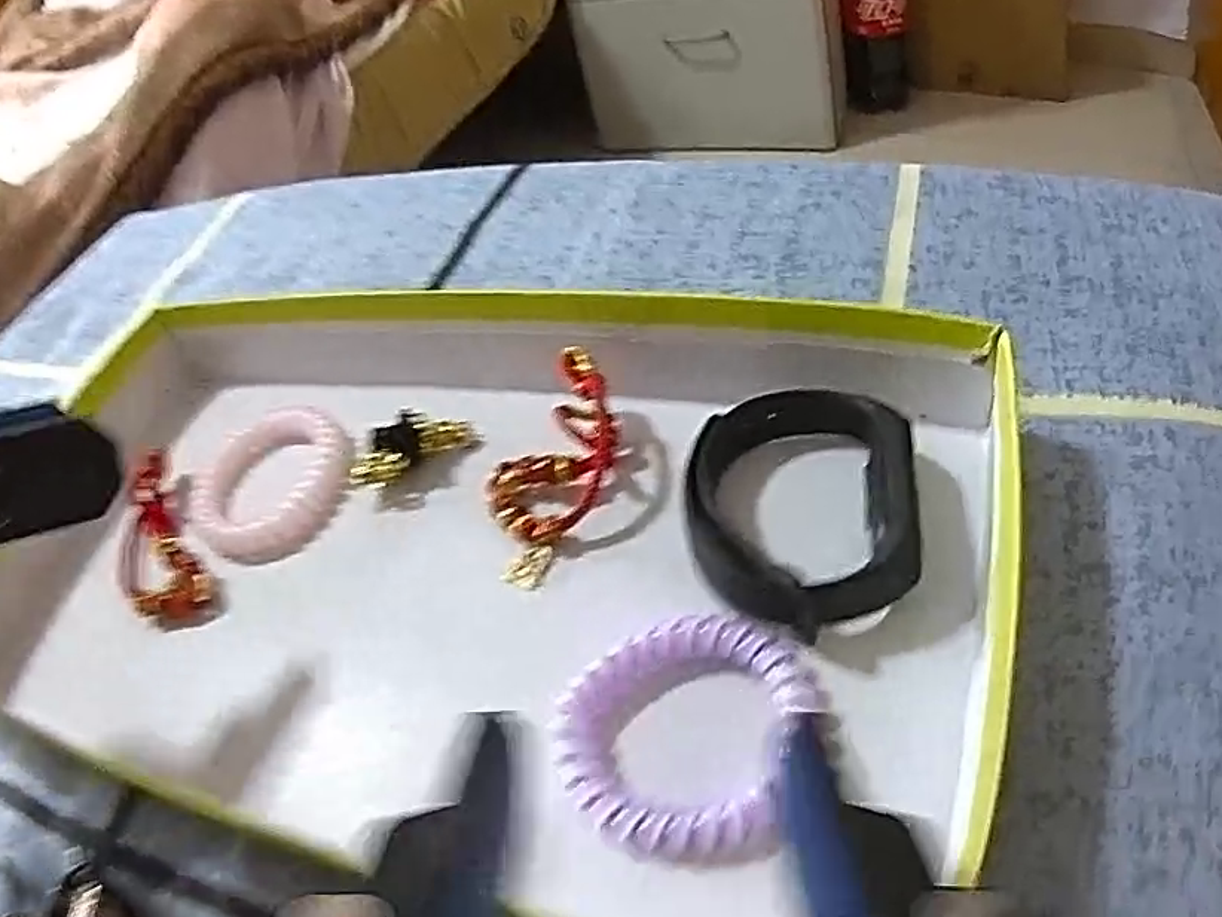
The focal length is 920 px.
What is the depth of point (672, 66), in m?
1.266
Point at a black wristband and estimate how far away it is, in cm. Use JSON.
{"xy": [735, 571], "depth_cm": 19.3}
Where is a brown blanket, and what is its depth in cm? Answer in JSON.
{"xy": [57, 122], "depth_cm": 90.2}
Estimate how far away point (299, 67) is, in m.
0.838
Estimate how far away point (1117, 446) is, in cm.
21.1
